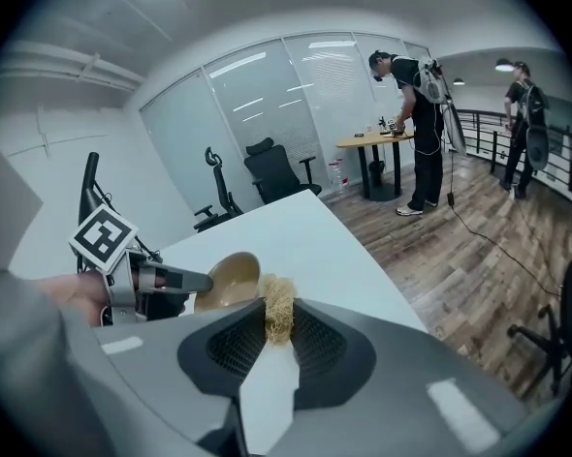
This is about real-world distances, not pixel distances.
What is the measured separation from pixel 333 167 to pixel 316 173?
264 millimetres

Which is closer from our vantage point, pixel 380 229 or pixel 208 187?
pixel 380 229

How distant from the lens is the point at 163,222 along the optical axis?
5.042 feet

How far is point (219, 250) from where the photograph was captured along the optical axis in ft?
1.304

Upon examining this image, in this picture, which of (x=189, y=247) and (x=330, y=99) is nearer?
(x=189, y=247)

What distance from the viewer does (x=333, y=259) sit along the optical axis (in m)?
0.234

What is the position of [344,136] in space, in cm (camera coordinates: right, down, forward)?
(82.4, -129.3, 178.1)

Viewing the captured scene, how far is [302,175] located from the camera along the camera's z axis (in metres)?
1.999

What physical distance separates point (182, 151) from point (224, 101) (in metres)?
0.866

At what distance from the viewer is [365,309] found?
0.498 feet

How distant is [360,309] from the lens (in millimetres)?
155

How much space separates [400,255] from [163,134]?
2.998 metres

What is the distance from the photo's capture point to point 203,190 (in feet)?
6.309

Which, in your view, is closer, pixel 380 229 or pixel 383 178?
pixel 380 229

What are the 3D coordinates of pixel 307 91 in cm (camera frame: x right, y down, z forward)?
(28.4, -174.0, 145.1)

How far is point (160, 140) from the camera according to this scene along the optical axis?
1.473 meters

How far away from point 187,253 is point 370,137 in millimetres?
1926

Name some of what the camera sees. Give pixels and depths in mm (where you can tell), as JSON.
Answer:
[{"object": "person", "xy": [420, 130]}, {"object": "bowl", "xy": [225, 279], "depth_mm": 221}]
